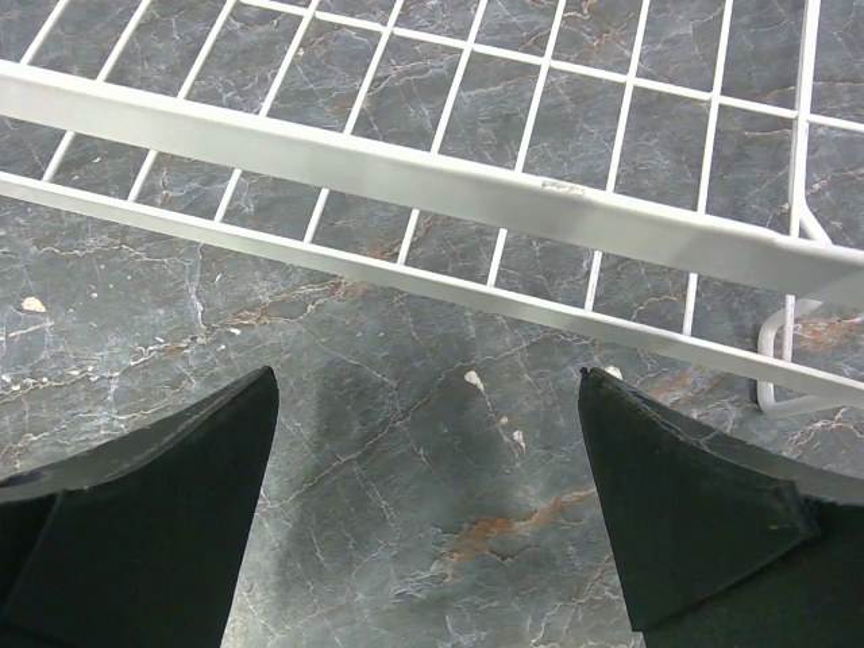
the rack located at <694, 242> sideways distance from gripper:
right 0.041m
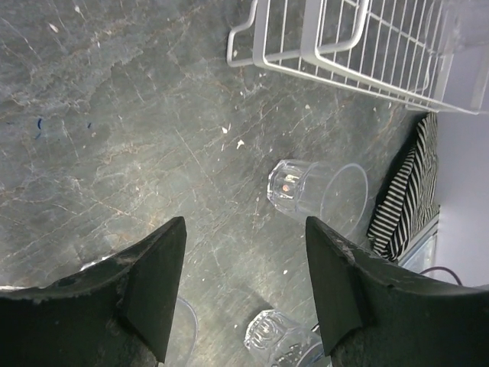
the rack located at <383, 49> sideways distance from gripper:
right 0.209m
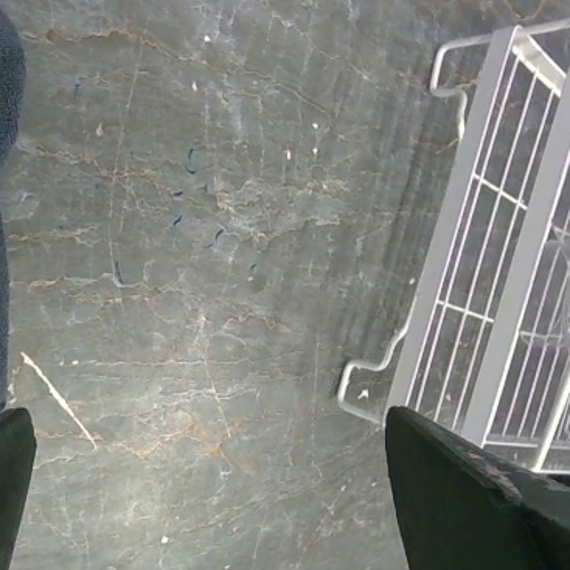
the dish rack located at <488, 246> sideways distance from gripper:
right 0.227m
